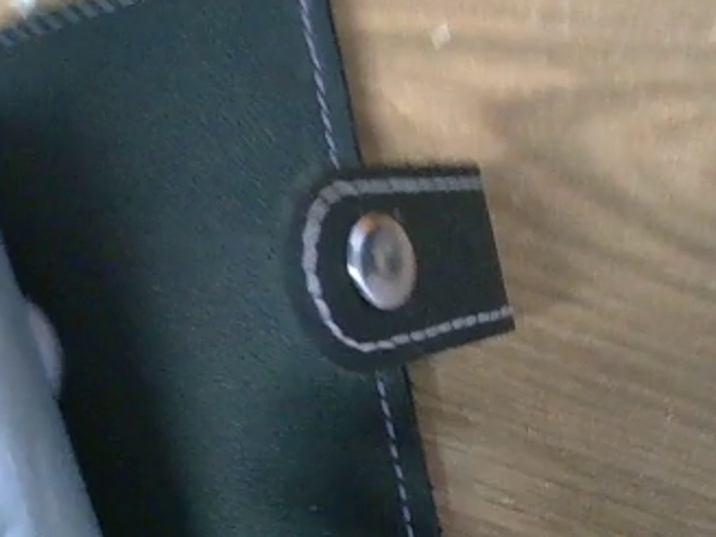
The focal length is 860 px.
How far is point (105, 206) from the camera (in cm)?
13.5
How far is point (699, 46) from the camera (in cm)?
11.2
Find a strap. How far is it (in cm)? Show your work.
Pixel: (402, 260)
Edge pixels: (370, 170), (413, 355)
Size in the image = sqrt((413 - 370)^2 + (355 - 170)^2) = 190 px
True size: about 2.1 cm
Distance from the camera = focal length * true size / size in the image = 860 * 2.1 / 190 = 9.5 cm
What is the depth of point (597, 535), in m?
0.116
